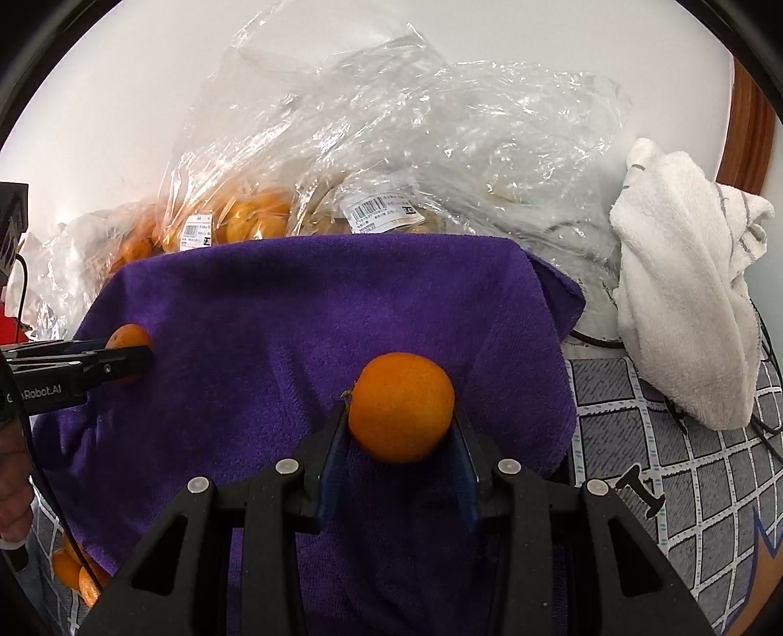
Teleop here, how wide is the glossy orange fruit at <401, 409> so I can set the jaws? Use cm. 3.5 cm
